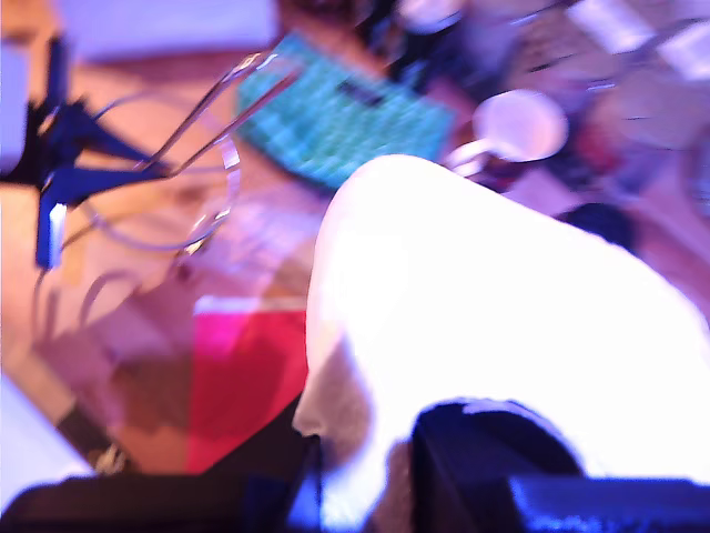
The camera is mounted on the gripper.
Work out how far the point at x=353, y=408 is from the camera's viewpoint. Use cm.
9.1 centimetres
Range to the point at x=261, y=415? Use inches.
18.1 inches
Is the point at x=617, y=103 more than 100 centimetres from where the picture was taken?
no
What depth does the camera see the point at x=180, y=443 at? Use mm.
444 millimetres
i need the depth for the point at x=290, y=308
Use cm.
49.6 centimetres
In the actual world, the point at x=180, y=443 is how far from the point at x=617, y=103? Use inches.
20.2 inches
